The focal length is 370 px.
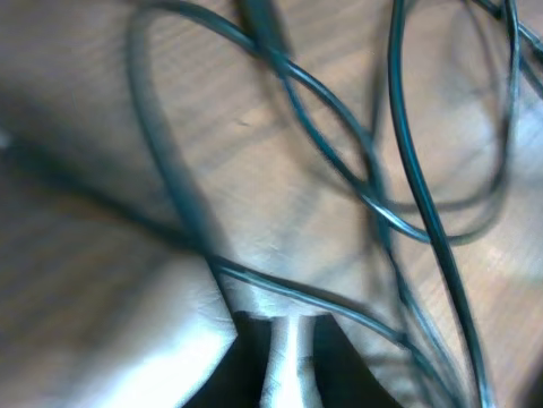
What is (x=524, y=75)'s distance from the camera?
215 mm

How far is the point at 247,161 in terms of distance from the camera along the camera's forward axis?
146mm

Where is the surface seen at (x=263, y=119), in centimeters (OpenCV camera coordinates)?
(-0.3, -3.4, 14.9)

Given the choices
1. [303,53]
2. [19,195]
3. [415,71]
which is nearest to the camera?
[19,195]

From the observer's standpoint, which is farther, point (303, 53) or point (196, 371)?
point (303, 53)

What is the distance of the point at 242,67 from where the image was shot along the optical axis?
0.147 meters

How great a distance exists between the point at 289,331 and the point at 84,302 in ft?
0.249

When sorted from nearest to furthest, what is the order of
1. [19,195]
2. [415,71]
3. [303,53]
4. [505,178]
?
1. [19,195]
2. [303,53]
3. [415,71]
4. [505,178]

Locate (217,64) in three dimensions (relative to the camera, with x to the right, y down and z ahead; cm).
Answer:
(-2.1, -5.4, 14.3)

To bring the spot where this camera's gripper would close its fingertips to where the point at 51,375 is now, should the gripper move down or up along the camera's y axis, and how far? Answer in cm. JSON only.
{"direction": "down", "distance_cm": 2.0}

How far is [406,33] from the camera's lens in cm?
18.1

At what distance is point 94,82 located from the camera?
127 millimetres

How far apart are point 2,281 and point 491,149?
23.0 cm

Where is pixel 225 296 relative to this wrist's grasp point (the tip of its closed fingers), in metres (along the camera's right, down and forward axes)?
(-0.021, 0.001, 0.045)

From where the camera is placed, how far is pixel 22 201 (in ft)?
0.387

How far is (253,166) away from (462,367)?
15.1 centimetres

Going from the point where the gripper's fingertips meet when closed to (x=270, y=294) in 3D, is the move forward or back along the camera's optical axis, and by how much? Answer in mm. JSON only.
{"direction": "forward", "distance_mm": 52}

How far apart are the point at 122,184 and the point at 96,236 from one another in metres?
0.019

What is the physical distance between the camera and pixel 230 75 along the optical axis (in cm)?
14.5

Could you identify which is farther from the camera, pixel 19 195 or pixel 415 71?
pixel 415 71

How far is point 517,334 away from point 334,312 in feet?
0.411

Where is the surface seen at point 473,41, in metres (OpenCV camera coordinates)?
(0.113, -0.091, 0.199)

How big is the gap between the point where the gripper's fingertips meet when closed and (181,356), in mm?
57

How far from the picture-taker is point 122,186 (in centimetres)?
12.9

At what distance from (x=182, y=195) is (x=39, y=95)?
0.180 feet

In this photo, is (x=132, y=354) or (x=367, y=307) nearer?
(x=132, y=354)

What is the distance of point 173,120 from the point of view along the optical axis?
0.447 ft
